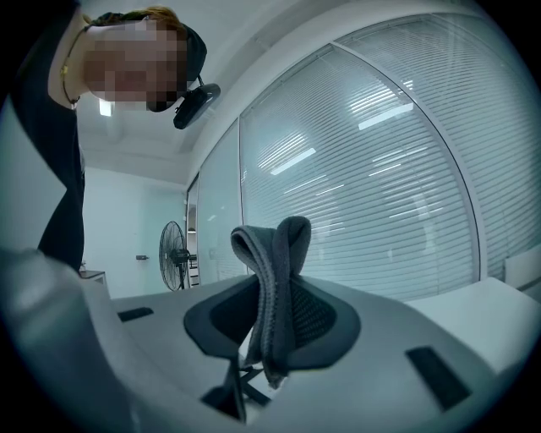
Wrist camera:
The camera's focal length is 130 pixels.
**Question:** Tell me the distance between the camera and the point at (177, 174). Use a full sentence.
**Answer:** The distance from the camera to the point at (177, 174) is 211.3 centimeters.

**Question:** How far does the camera sit from the point at (199, 148)? Use a full sentence.
**Answer:** From where the picture was taken, the point at (199, 148) is about 192.7 centimeters away.

**Question:** farther from camera: the point at (364, 121) or the point at (383, 265)? Use a full sentence.
**Answer:** Looking at the point at (364, 121) and the point at (383, 265), the one further back is the point at (364, 121).

**Question:** Work out how far the point at (275, 303) is from the camera's viewpoint. Answer in a sentence.
**Answer:** The camera's distance to the point at (275, 303) comes out to 8.3 centimeters.

**Question:** I want the one farther from the camera, the point at (370, 215) or the point at (234, 206). Use a full sentence.
**Answer:** Comparing how far the point at (370, 215) and the point at (234, 206) are from the camera, the farther is the point at (234, 206).

**Question:** how far apart the point at (199, 148) and the point at (275, 303)
Use a full sentence.
**Answer:** Measured in 3D, the distance from the point at (199, 148) to the point at (275, 303) is 259.4 centimeters.

